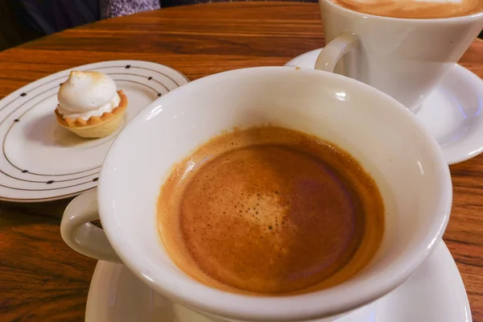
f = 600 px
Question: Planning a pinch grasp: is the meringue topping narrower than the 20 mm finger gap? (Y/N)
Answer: N

